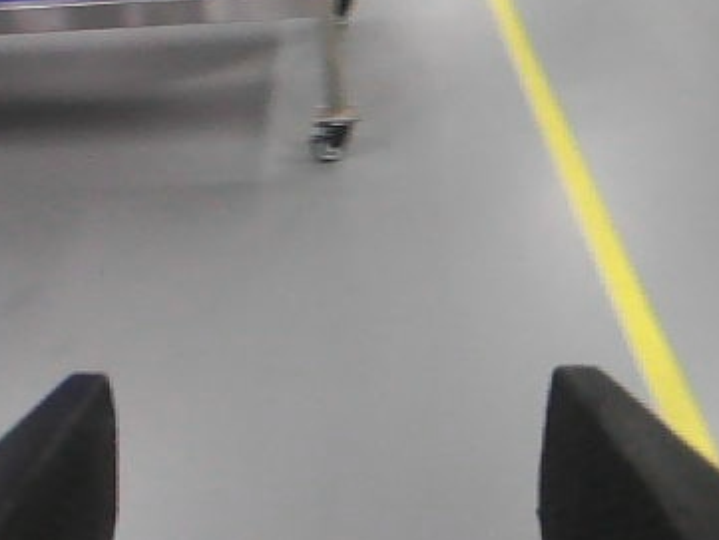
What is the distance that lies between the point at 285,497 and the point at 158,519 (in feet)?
0.577

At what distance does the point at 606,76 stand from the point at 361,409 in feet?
3.985

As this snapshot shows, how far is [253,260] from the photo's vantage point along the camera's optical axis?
184.6cm

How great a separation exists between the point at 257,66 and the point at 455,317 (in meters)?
1.127

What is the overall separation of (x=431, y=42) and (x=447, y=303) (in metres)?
1.091

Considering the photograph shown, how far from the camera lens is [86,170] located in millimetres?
2157

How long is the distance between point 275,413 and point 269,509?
0.178 meters

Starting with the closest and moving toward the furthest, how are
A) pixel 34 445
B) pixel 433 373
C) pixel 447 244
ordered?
pixel 34 445 < pixel 433 373 < pixel 447 244

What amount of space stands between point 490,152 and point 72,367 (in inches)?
39.26

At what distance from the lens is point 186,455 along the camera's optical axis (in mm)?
1470

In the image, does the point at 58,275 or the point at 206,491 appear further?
the point at 58,275

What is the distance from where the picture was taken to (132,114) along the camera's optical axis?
2360 mm

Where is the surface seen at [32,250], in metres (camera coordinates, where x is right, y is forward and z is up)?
(-0.639, 1.922, 0.039)

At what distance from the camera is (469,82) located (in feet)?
7.782

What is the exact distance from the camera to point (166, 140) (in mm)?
2243

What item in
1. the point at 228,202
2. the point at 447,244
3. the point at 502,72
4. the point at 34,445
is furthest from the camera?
the point at 502,72

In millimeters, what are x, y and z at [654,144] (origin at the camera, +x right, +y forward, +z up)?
(619, 2077, 265)

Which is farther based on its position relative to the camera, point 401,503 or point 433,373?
point 433,373

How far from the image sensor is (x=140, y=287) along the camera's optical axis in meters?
1.800

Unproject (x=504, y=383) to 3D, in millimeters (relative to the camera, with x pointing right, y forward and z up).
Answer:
(223, 1542, -173)

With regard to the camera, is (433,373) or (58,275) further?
(58,275)

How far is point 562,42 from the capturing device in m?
2.504

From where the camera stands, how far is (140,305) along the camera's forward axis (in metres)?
1.756
